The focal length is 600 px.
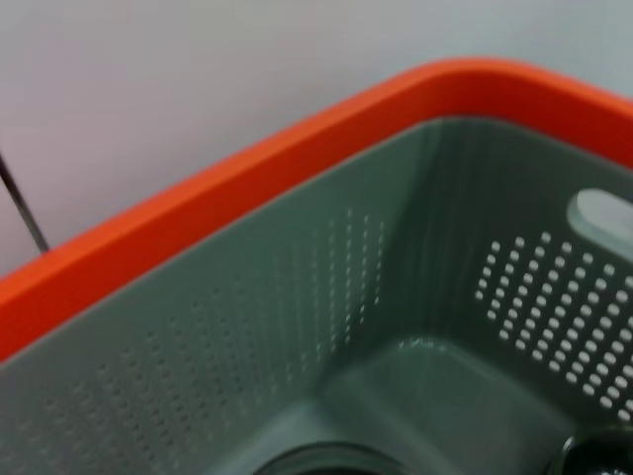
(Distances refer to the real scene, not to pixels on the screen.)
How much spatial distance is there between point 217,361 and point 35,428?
0.08 m

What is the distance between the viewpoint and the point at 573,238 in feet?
0.89

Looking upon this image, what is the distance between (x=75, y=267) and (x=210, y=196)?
0.159 ft

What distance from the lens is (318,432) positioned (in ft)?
1.10

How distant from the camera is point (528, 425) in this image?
0.34 meters

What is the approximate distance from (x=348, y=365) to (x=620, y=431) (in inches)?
5.66

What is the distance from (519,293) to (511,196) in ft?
0.19

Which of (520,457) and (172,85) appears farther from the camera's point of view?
(520,457)

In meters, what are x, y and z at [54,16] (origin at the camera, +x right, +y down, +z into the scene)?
(-0.074, -0.066, 0.178)

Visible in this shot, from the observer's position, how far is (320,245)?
0.867 ft

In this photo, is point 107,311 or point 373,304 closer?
point 107,311

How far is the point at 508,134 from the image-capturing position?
25.8 cm

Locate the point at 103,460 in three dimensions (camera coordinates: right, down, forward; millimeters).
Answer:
(-83, 89, 245)

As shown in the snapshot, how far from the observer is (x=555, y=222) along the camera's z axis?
0.888 ft

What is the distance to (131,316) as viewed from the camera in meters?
0.21

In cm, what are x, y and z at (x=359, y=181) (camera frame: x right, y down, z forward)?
(2.1, -2.5, 25.5)

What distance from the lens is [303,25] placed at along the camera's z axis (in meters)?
0.24

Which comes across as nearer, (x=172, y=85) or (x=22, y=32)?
(x=22, y=32)

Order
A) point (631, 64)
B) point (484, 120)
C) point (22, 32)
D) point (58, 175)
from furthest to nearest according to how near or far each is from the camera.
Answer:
point (631, 64) > point (484, 120) > point (58, 175) > point (22, 32)

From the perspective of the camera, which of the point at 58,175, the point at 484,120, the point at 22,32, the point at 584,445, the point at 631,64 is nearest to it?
the point at 22,32

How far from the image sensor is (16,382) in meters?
0.19

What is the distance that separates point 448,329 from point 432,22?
17.4 cm
